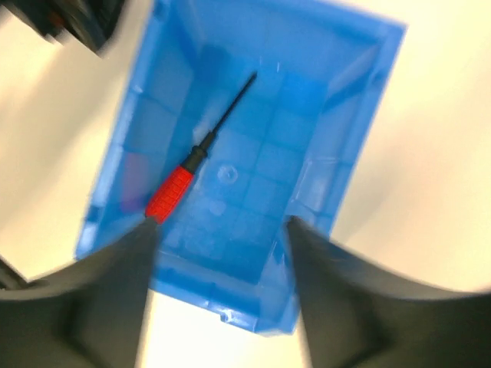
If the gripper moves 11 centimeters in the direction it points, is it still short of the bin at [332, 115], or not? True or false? True.
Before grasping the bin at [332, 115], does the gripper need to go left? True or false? False.
